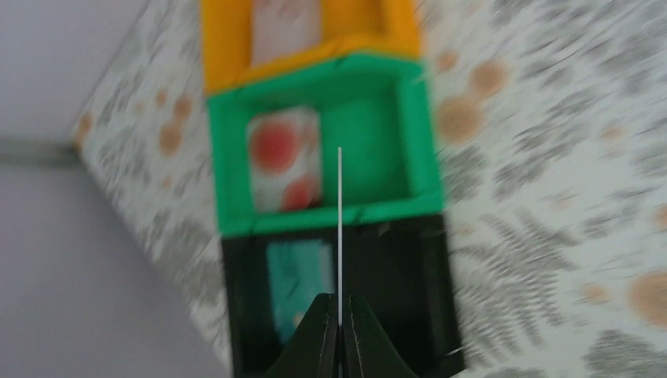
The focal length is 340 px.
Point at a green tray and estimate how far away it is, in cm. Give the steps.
Position in the image: (364, 90)
Endpoints: (213, 159), (430, 129)
Span in pixels = sqrt((430 - 213)**2 + (159 - 129)**2) = 219 px
Physical span ~ 18.0 cm
Depth = focal length * physical span / span in pixels = 340 * 18.0 / 219 = 27.9 cm
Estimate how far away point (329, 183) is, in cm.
32.9
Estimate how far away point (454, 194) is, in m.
0.29
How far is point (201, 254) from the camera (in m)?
0.39
